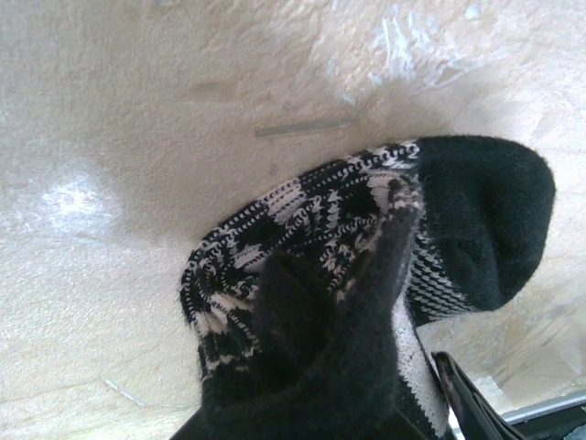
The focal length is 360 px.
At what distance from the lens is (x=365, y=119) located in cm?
9.1

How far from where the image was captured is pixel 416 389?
0.098 metres

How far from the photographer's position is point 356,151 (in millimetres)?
96

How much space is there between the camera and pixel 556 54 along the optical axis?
96mm

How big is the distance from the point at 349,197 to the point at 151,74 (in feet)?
0.168

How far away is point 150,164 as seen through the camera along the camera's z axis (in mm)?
83

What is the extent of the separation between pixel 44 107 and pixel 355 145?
0.233 feet

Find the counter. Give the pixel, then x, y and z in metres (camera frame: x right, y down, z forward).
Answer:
(138,138), at (-0.034, -0.018, 0.079)

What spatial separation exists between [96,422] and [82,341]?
1.77 inches

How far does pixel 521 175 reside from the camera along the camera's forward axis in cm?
8.3

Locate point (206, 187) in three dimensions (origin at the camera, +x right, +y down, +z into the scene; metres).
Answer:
(-0.021, -0.008, 0.090)

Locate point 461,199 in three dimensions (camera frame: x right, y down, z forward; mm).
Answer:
(43, -5, 88)

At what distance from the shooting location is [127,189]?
0.085m

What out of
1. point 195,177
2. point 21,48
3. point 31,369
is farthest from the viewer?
point 31,369

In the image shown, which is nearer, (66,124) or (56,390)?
(66,124)

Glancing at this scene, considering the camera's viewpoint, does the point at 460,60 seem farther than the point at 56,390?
No

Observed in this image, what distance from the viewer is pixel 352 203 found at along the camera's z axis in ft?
0.287

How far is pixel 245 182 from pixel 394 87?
4.4cm
